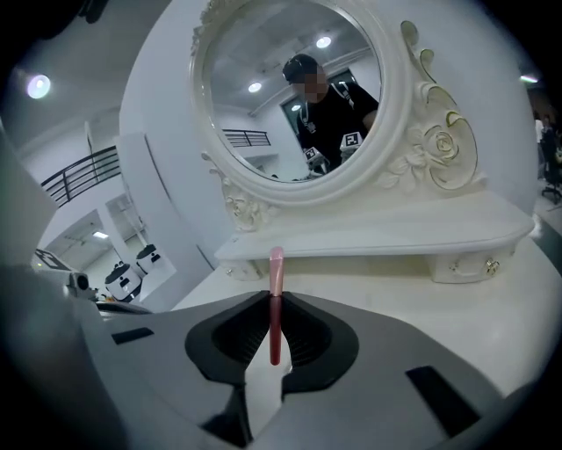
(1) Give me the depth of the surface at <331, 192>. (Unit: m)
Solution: 0.255 m
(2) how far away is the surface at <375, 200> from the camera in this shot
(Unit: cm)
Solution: 22.4 cm
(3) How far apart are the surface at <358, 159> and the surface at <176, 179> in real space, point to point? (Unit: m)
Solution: 0.914 m
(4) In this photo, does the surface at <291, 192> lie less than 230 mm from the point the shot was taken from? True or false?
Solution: false
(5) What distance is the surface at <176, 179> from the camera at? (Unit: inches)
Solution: 26.4 in
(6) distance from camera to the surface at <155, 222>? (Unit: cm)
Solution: 74.8 cm
